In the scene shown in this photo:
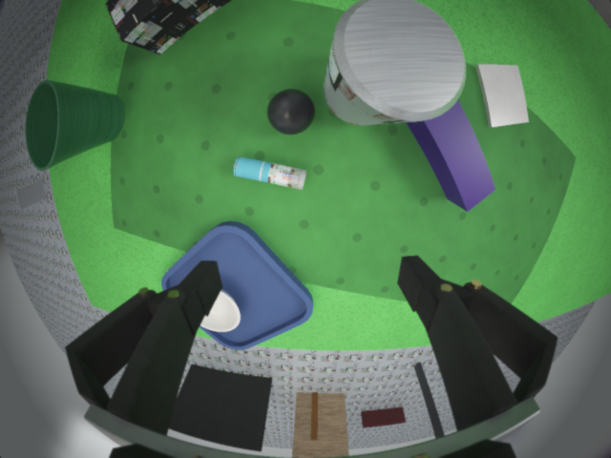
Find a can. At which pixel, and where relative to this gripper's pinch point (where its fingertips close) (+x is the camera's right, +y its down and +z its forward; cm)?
(392, 64), offset (3.5, -9.0, -3.0)

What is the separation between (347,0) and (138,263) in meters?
0.401

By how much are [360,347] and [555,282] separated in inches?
16.48

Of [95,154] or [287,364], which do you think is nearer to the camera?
[95,154]

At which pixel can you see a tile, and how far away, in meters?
[502,94], 0.165 meters

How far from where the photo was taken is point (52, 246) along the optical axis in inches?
51.70

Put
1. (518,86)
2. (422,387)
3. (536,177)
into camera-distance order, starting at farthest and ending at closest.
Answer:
(422,387) → (536,177) → (518,86)

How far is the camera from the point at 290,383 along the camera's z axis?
1.722 m

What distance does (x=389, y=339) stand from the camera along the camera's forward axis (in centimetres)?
30.9

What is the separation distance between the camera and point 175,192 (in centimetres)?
23.1

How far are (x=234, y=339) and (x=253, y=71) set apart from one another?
340 mm

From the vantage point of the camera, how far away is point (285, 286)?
0.269m

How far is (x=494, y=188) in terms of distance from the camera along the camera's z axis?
0.570ft

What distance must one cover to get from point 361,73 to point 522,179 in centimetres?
28.0

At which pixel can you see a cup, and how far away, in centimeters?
(75, 123), 12.2 centimeters

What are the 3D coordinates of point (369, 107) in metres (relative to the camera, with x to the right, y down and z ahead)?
(0.028, -0.054, 0.092)

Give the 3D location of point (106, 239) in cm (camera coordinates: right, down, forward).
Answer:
(-29.1, 1.5, 26.1)

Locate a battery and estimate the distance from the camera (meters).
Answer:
(269, 173), 0.203 meters

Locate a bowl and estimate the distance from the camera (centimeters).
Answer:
[222, 314], 28.7 centimeters

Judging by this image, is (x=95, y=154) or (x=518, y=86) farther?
(x=95, y=154)

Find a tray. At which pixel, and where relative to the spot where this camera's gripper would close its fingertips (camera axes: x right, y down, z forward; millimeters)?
(248, 284), offset (-69, 45, 162)

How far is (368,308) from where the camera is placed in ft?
0.932

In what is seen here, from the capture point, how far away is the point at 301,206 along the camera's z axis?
233mm
